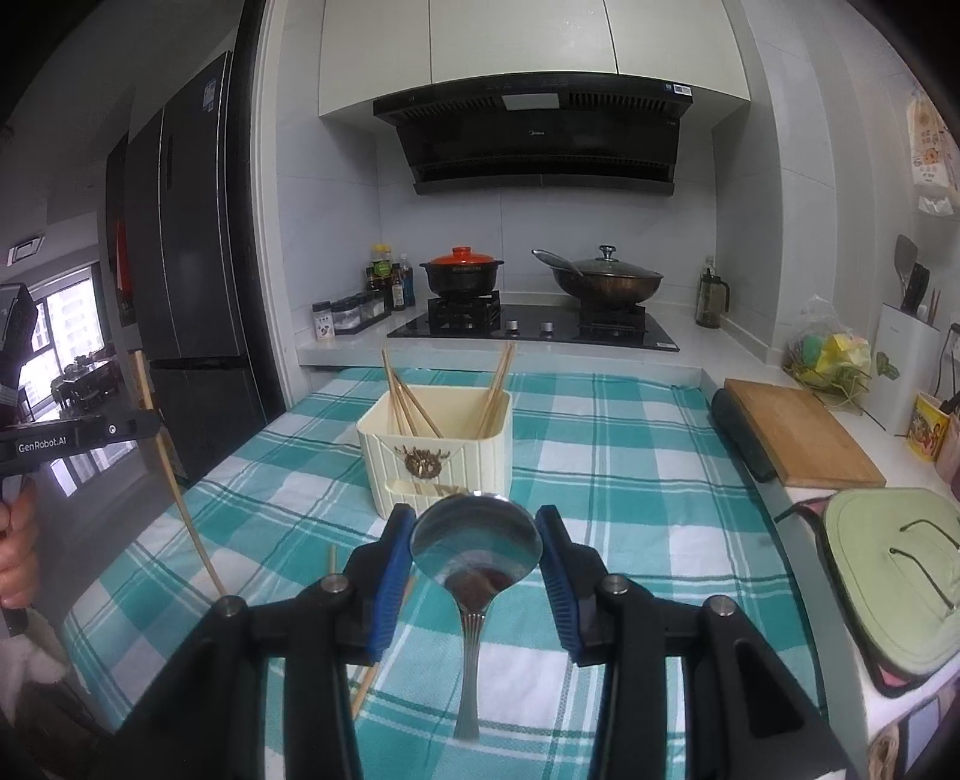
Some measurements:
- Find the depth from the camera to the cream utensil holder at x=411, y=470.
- ~38 centimeters
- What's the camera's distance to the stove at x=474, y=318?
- ~104 centimeters
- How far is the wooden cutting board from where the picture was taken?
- ~39 centimeters
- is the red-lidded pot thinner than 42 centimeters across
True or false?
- True
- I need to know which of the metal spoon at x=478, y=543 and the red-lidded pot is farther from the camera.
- The red-lidded pot
